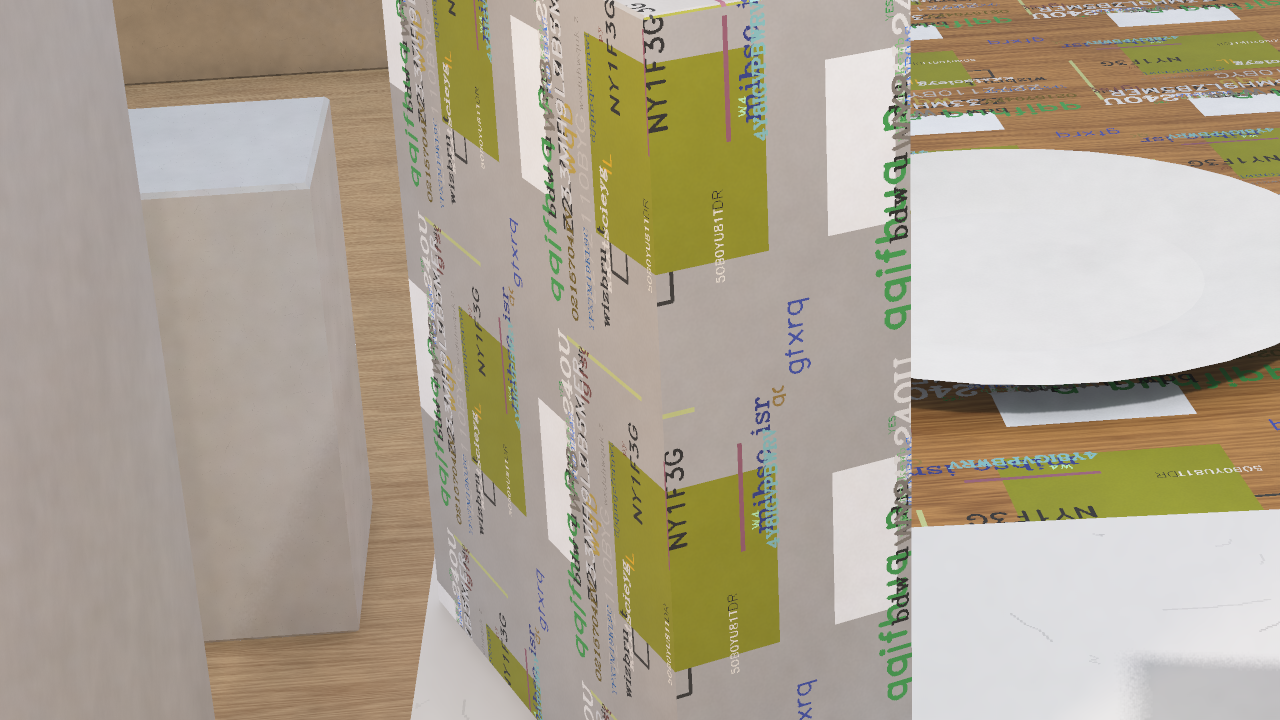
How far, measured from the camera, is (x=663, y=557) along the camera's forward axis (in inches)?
21.16

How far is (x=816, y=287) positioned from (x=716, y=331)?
26 millimetres

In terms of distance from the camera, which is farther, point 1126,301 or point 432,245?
point 1126,301

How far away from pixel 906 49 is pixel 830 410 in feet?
0.283

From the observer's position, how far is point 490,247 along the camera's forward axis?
0.604 meters

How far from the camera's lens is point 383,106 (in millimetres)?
3339

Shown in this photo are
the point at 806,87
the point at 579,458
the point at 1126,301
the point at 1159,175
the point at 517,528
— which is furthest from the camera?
the point at 1159,175

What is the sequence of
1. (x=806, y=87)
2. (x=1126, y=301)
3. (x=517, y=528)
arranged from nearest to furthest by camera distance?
(x=806, y=87), (x=517, y=528), (x=1126, y=301)

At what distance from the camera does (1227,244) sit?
951mm

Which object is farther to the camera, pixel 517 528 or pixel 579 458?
pixel 517 528

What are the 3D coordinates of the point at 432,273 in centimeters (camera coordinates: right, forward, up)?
(-5.9, 65.5, 2.5)

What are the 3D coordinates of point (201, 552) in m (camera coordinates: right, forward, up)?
(-0.362, 1.901, -0.159)

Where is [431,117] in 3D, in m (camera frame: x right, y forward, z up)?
(-0.057, 0.626, 0.066)

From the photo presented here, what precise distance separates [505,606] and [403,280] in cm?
205.5

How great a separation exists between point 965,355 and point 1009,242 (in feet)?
0.449

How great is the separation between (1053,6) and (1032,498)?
0.630 m

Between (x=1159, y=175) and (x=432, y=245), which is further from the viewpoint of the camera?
(x=1159, y=175)

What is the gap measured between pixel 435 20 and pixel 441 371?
0.111 metres

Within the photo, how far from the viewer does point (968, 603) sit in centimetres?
70.4

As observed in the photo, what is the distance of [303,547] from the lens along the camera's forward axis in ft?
6.250

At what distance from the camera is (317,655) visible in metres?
1.911

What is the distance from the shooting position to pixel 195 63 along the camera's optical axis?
11.464ft

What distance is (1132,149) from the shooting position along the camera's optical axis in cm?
109.5
